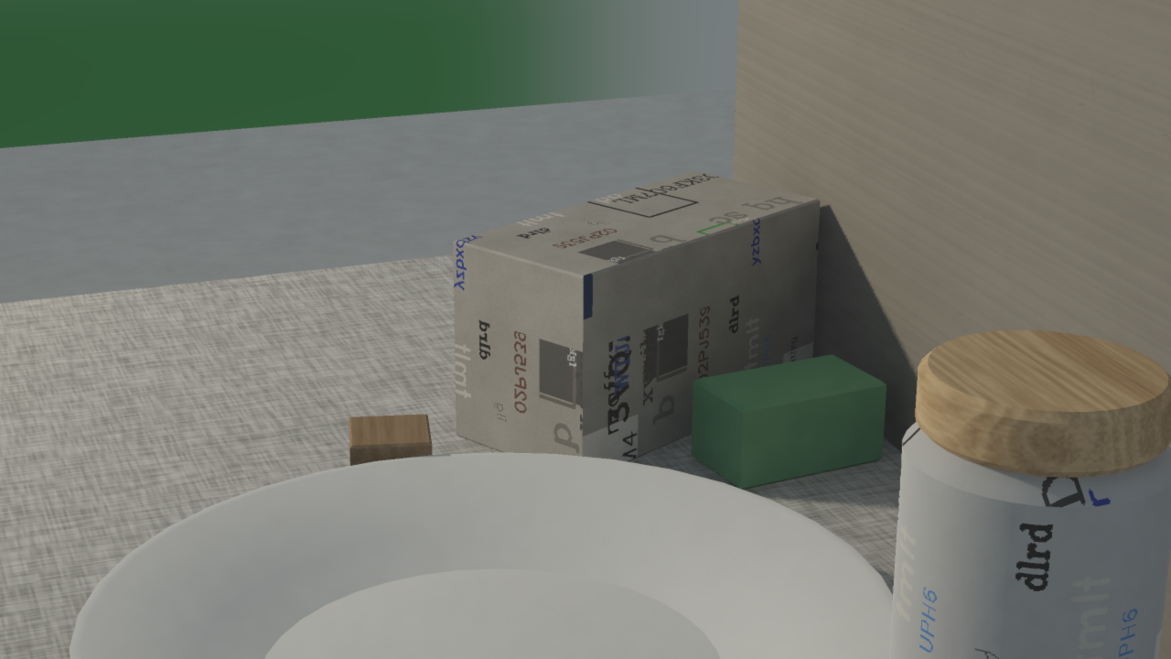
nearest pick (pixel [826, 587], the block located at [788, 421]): Pixel [826, 587].
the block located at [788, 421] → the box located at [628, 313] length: 66mm.
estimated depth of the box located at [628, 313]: 688mm.
